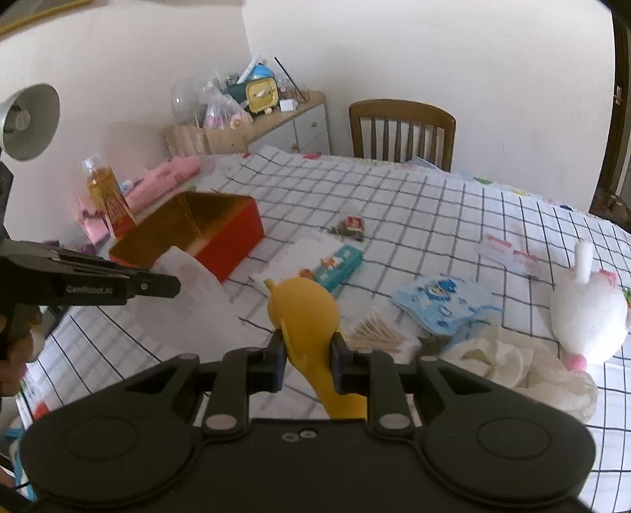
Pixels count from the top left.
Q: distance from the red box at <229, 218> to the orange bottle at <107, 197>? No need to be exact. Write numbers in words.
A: two hundred seventy-four millimetres
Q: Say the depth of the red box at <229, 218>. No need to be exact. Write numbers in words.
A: four hundred sixty-nine millimetres
